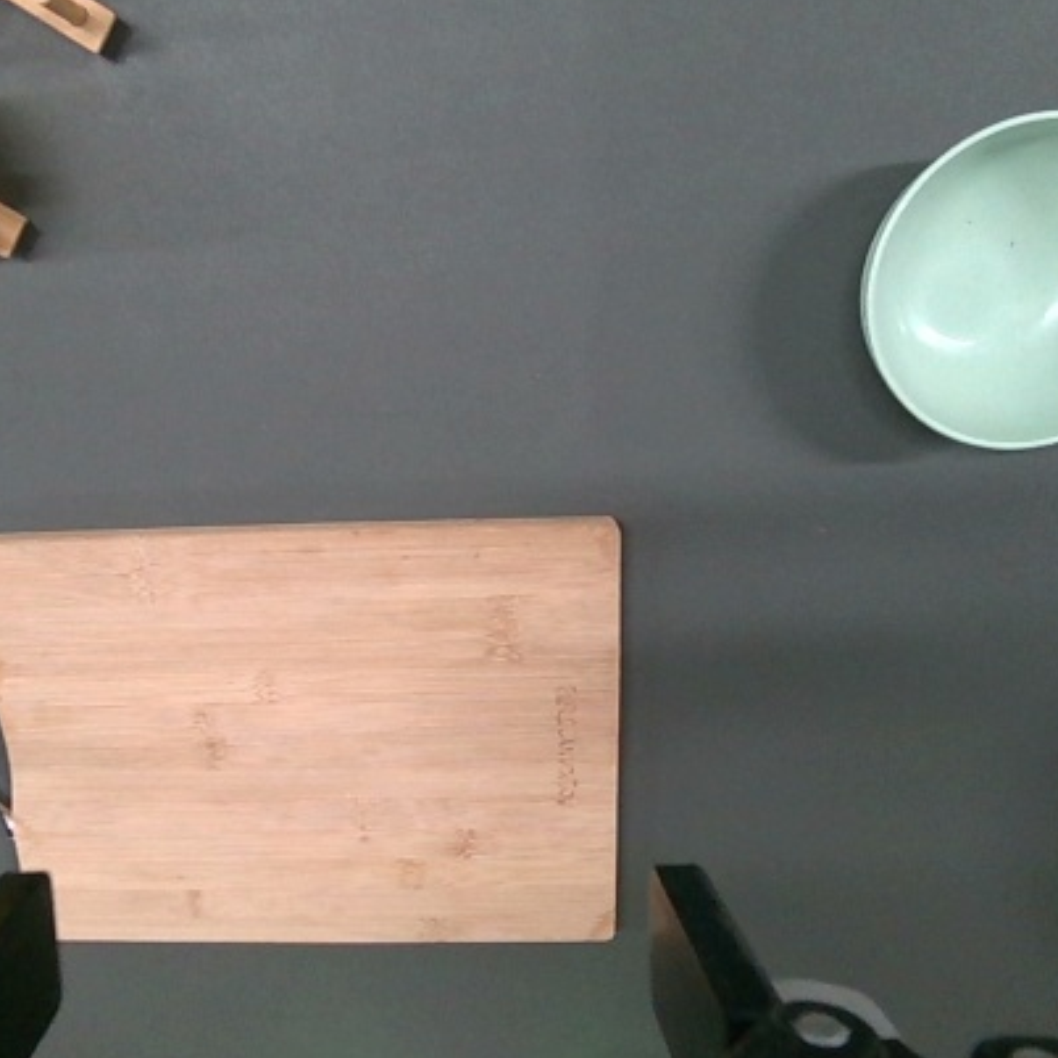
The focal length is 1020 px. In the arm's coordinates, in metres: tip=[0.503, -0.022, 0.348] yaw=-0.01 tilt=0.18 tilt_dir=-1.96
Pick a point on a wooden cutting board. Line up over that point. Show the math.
Wooden cutting board: at (303, 732)
Going straight down, the gripper lands at: (449, 490)
Offset right in the picture ≈ -0.077 m
Offset up in the picture ≈ -0.128 m
Picture right, in the arm's axes = (cos(yaw), sin(yaw)) = (cos(-0.01), sin(-0.01)) = (1.000, -0.010)
Picture up, in the arm's axes = (-sin(yaw), cos(yaw)) = (0.010, 1.000)
Move = offset right × picture right + offset up × picture up = -0.077 × (1.000, -0.010) + (-0.128) × (0.010, 1.000) = (-0.078, -0.127) m
New position = tip + move = (0.503, -0.022) + (-0.078, -0.127) = (0.425, -0.149) m
Length of the move = √((-0.078)² + (-0.127)²) = 0.149 m
Lined up before the move (within 0.02 m)? 0.149 ≥ 0.02, so no
